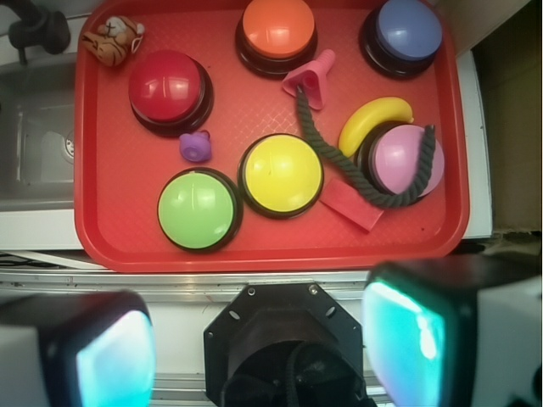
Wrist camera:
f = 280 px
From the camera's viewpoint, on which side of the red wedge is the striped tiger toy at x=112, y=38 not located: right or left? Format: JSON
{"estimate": "right"}

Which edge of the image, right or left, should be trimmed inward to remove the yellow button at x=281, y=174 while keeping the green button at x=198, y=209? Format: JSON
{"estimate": "right"}

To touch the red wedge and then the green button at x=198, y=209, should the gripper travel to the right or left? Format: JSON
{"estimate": "left"}

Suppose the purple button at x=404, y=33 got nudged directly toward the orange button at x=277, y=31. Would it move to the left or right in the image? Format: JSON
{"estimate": "left"}

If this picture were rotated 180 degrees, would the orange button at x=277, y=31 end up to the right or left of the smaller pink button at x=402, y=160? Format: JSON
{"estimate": "right"}

